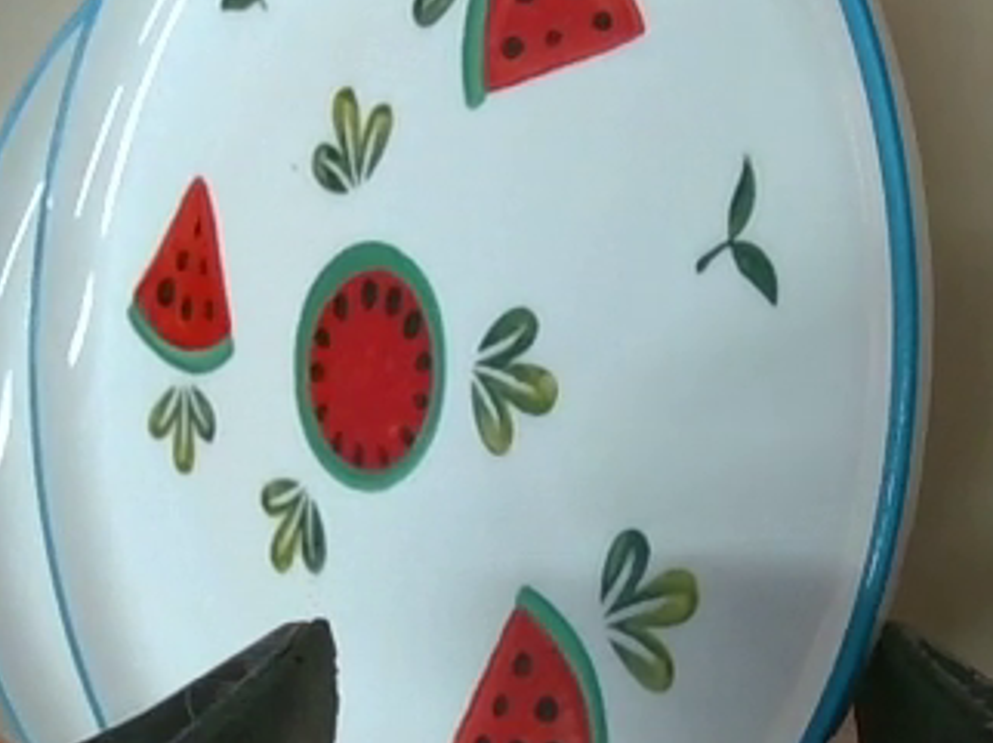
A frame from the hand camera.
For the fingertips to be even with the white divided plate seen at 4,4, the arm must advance 19.4 cm.
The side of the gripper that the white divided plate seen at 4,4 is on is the left.
